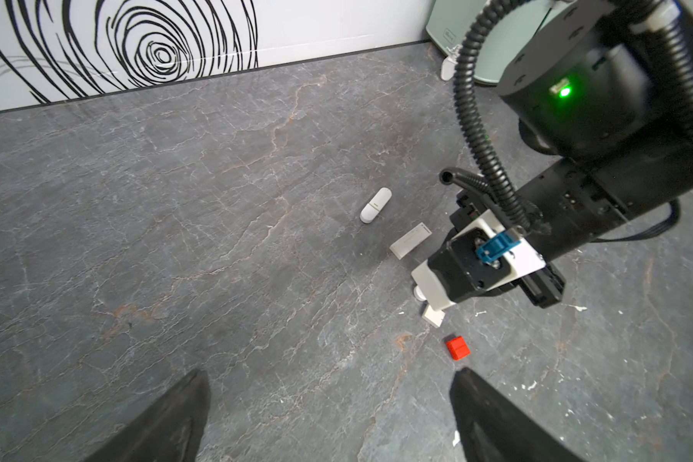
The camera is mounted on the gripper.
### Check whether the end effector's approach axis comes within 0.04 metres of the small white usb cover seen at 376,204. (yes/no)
No.

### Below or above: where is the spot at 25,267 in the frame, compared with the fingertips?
Above.

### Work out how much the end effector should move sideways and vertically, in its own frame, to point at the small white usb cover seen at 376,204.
Right: 0.059 metres / down: 0.028 metres.

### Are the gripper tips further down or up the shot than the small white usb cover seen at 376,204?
Down.

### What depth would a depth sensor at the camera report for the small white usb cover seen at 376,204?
About 0.323 metres.

